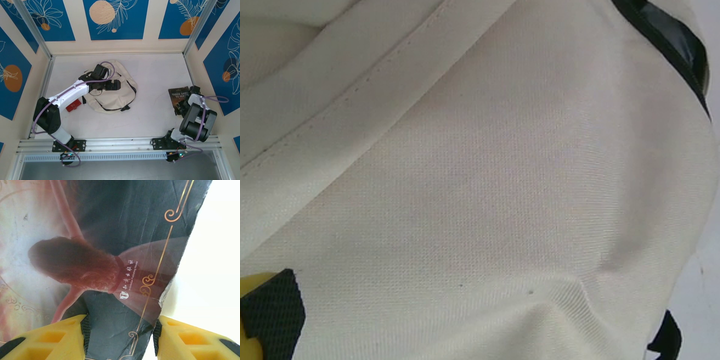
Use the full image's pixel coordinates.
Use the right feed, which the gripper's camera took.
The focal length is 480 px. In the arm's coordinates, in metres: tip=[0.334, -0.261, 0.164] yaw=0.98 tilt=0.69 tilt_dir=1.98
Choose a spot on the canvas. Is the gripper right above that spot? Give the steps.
Canvas: at (441, 167)
Spot straight below the gripper: (441, 235)
Offset right in the picture ~ 0.001 m
Offset up in the picture ~ 0.024 m
Picture right, in the arm's axes = (cos(yaw), sin(yaw)) = (cos(0.98), sin(0.98)) = (0.557, 0.830)
Picture up, in the arm's axes = (-sin(yaw), cos(yaw)) = (-0.830, 0.557)
Move = offset right * picture right + offset up * picture up = 0.001 * (0.557, 0.830) + 0.024 * (-0.830, 0.557) = (-0.019, 0.014) m
Goal = tip + move = (0.334, -0.261) + (-0.019, 0.014) = (0.315, -0.247) m
Length of the move = sqrt((-0.019)**2 + 0.014**2) = 0.024 m
Lined up (within 0.02 m)? 0.024 >= 0.02, so no
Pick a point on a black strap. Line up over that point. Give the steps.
Black strap: at (641, 23)
Spot straight below the gripper: (441, 235)
Offset right in the picture ~ 0.114 m
Offset up in the picture ~ 0.098 m
Picture right, in the arm's axes = (cos(yaw), sin(yaw)) = (cos(0.98), sin(0.98)) = (0.557, 0.830)
Picture up, in the arm's axes = (-sin(yaw), cos(yaw)) = (-0.830, 0.557)
Move = offset right * picture right + offset up * picture up = 0.114 * (0.557, 0.830) + 0.098 * (-0.830, 0.557) = (-0.018, 0.149) m
Goal = tip + move = (0.334, -0.261) + (-0.018, 0.149) = (0.316, -0.112) m
Length of the move = sqrt((-0.018)**2 + 0.149**2) = 0.150 m
Lined up already (within 0.02 m)? 0.150 >= 0.02, so no
